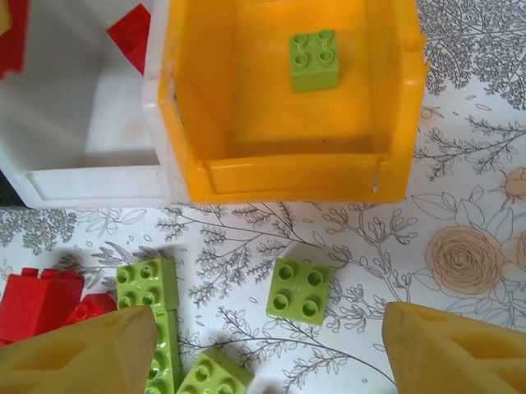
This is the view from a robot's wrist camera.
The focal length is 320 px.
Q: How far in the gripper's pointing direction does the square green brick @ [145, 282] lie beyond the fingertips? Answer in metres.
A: 0.087 metres or so.
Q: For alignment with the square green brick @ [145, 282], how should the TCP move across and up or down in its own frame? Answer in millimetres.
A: Move the gripper 75 millimetres to the left and 60 millimetres down.
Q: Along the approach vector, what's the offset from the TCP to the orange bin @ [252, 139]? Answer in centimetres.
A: Still 15.0 centimetres.
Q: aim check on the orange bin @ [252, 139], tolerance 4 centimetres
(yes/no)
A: yes
